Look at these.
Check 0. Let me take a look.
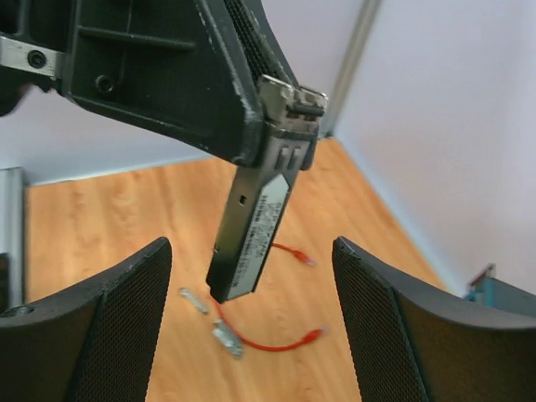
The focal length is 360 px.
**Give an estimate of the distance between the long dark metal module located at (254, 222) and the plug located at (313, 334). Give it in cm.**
~55cm

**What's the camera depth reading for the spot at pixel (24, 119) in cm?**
I'd say 64cm.

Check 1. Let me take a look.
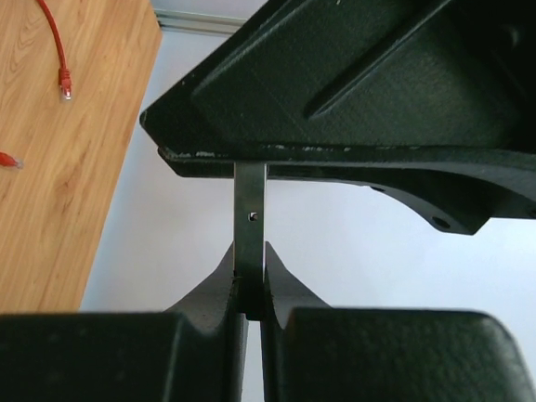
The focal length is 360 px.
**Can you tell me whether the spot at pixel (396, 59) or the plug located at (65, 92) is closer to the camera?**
The spot at pixel (396, 59) is the nearer one.

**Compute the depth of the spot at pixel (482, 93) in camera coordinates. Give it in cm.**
8cm, roughly.

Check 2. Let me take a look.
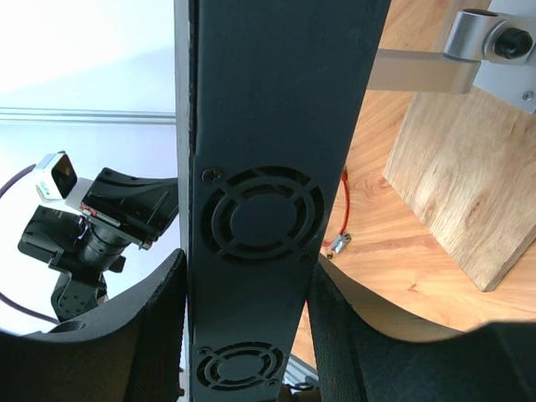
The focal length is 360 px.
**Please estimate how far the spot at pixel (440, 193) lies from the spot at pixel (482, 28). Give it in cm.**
About 19cm apart.

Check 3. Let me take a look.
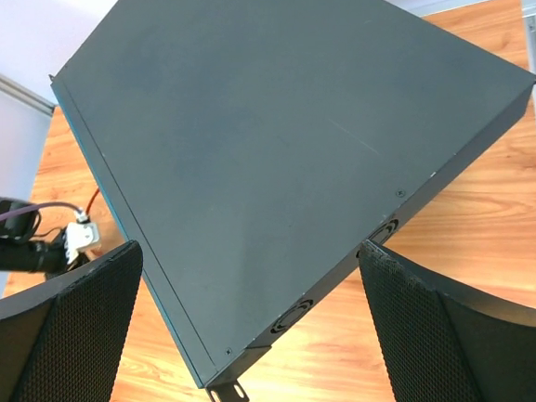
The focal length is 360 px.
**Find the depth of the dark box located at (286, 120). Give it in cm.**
28cm or so.

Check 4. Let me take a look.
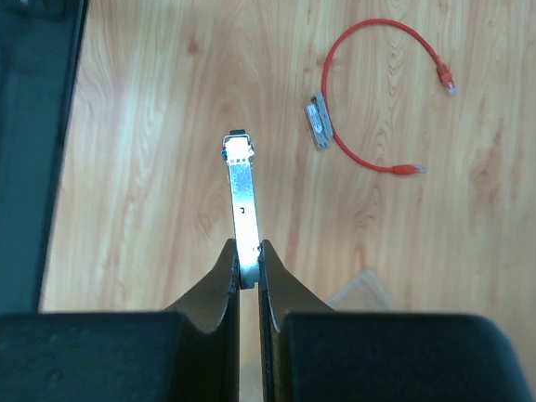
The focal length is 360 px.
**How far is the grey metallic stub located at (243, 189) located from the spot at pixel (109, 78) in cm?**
Around 33cm, point to point.

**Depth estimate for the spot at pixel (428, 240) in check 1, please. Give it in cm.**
It's 71cm away.

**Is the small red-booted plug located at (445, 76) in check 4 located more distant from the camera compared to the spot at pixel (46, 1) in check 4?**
yes

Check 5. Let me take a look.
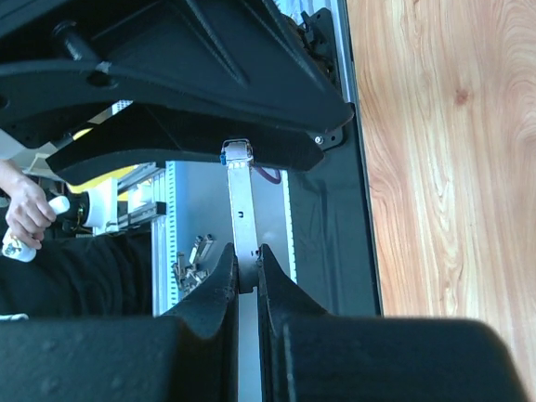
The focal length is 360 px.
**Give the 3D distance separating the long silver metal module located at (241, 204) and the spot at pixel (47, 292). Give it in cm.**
Around 95cm, point to point.

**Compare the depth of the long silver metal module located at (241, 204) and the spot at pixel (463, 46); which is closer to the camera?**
Should be the long silver metal module located at (241, 204).

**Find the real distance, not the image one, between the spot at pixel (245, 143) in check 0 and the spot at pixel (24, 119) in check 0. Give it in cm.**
Best guess: 74cm.

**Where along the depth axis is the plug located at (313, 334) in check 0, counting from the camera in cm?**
The plug located at (313, 334) in check 0 sits about 58cm away.

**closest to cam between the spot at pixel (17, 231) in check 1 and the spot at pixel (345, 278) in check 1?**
The spot at pixel (17, 231) in check 1 is in front.

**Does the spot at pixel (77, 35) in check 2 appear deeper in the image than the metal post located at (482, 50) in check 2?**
yes

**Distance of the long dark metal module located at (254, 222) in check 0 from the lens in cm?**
8cm.

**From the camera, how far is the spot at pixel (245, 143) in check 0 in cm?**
It's roughly 7cm from the lens.

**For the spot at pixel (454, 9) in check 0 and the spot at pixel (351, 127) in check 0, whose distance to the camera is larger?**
It would be the spot at pixel (351, 127) in check 0.

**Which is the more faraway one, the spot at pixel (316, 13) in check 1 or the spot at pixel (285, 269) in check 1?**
That would be the spot at pixel (285, 269) in check 1.

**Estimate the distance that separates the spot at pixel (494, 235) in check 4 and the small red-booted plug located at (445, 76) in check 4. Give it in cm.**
I'd say 24cm.

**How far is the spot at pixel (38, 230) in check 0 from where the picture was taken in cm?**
Close to 63cm.

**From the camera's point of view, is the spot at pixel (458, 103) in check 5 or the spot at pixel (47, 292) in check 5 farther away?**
The spot at pixel (47, 292) in check 5, I'd say.

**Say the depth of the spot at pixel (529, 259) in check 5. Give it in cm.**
I'd say 31cm.

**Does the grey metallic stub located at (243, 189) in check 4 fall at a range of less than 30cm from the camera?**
yes

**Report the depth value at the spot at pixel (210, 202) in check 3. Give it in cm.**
Its depth is about 29cm.

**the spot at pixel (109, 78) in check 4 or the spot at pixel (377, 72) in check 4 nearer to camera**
The spot at pixel (109, 78) in check 4 is nearer.

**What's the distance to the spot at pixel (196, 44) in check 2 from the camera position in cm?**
It's roughly 7cm from the lens.

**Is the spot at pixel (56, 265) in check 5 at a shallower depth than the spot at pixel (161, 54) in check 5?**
no

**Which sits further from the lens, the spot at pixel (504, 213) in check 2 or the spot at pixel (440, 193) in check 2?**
Looks like the spot at pixel (440, 193) in check 2.

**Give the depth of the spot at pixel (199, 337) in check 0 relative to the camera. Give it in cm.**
Looks like 55cm.

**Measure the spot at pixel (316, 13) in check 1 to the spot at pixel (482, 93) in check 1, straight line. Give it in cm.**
approx 4cm

